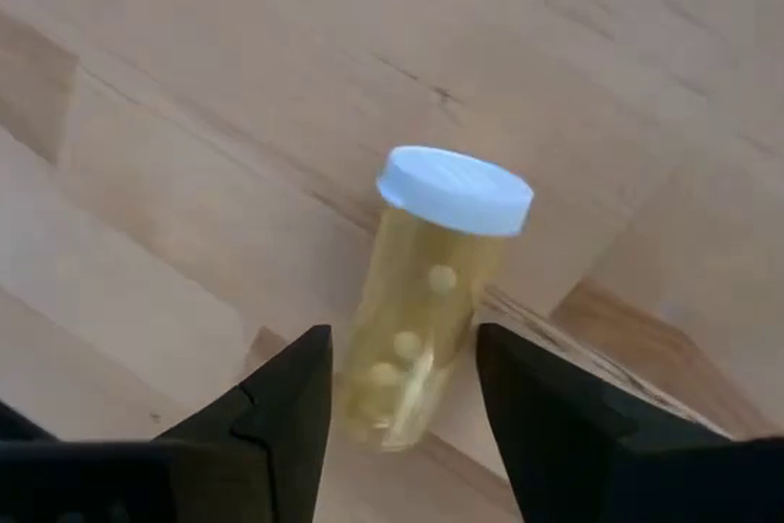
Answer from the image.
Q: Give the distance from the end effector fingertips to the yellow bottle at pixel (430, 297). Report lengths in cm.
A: 1.9
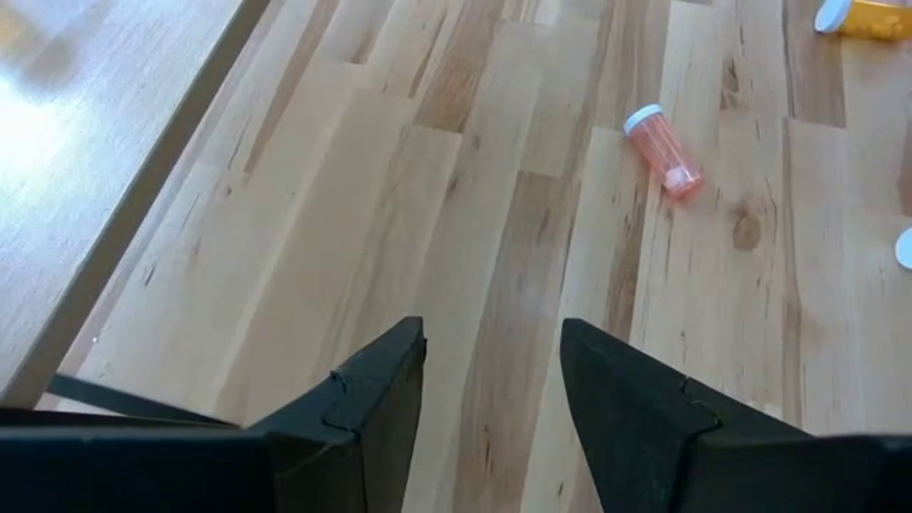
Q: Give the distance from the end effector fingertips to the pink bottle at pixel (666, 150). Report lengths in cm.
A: 24.7
